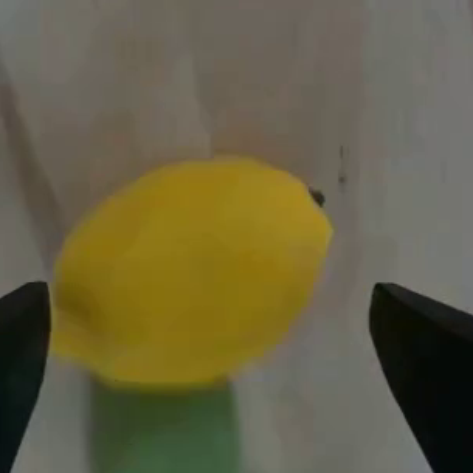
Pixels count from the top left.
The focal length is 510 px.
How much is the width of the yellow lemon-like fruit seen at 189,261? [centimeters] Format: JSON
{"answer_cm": 6.8}
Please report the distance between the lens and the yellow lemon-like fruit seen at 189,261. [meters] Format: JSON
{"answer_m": 0.121}
